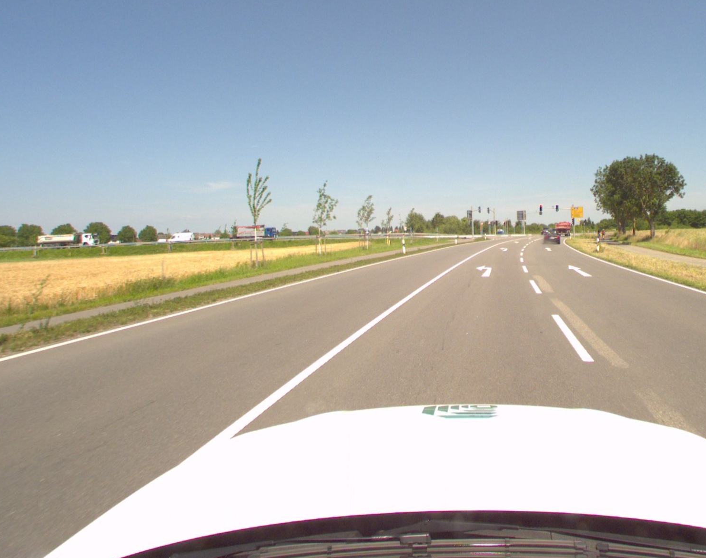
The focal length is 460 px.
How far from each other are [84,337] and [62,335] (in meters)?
0.47

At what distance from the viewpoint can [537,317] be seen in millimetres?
7691

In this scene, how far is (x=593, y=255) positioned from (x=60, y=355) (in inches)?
1008

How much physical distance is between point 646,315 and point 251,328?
6737mm

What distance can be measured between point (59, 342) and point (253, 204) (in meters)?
21.5

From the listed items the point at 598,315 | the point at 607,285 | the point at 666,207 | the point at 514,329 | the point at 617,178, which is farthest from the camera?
the point at 617,178

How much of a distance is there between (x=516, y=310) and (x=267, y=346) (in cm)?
459

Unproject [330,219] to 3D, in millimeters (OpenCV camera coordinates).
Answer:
(-1521, -4748, 37997)

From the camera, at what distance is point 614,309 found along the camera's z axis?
8.13 metres

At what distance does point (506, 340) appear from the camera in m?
6.24

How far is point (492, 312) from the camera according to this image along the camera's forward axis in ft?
27.5

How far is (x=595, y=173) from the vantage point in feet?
227

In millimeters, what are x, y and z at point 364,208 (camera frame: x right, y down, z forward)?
(1400, -6943, 46786)

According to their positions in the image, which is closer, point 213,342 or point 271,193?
point 213,342

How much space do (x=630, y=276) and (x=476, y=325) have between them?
972cm

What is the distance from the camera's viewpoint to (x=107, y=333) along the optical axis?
27.4ft

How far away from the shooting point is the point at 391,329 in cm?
740

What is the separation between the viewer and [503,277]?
14.8m

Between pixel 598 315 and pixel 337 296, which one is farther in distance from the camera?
pixel 337 296

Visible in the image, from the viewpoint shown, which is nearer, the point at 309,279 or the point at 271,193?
the point at 309,279

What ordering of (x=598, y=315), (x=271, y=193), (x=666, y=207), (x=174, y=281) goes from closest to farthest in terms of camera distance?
(x=598, y=315)
(x=174, y=281)
(x=271, y=193)
(x=666, y=207)

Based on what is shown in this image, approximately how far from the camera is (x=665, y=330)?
614cm

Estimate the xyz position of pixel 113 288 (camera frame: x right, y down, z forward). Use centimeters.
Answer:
(-842, 20, 1930)
